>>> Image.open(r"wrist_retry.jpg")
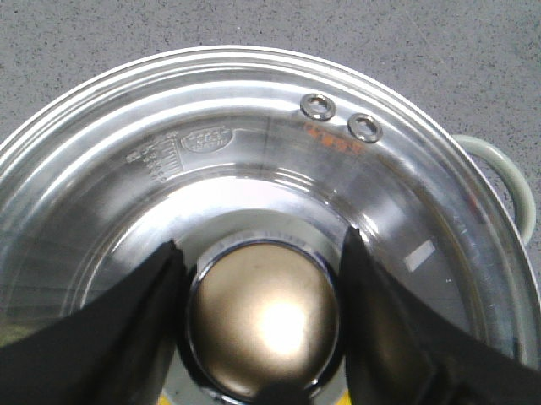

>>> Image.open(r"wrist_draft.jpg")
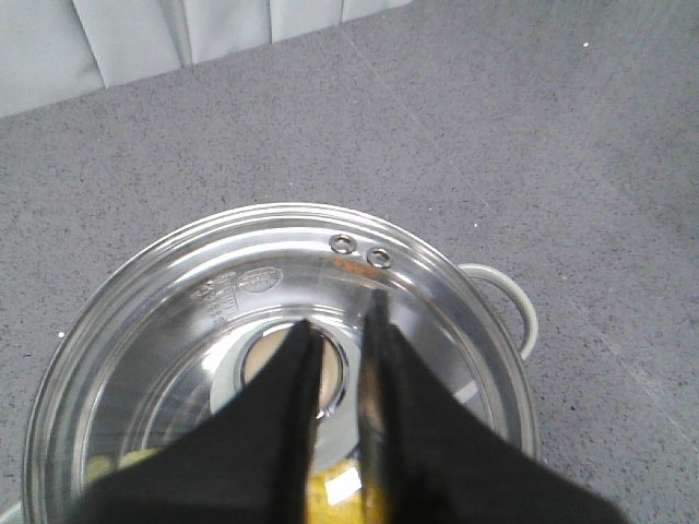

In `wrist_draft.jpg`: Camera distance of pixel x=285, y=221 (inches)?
12.3

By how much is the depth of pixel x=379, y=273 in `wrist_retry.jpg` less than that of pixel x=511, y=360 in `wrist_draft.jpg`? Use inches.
7.2

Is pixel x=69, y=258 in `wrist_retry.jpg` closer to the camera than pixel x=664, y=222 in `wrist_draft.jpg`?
yes

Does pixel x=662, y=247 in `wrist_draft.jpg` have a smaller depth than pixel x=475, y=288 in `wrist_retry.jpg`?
no

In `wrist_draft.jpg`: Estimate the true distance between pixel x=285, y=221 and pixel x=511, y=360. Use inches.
5.8

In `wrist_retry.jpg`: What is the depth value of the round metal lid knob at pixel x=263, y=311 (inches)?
4.1

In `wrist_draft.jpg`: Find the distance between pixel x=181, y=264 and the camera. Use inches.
12.0

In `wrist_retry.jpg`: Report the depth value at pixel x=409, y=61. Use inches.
15.1

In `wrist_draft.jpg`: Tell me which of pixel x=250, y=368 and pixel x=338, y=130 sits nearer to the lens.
pixel x=250, y=368

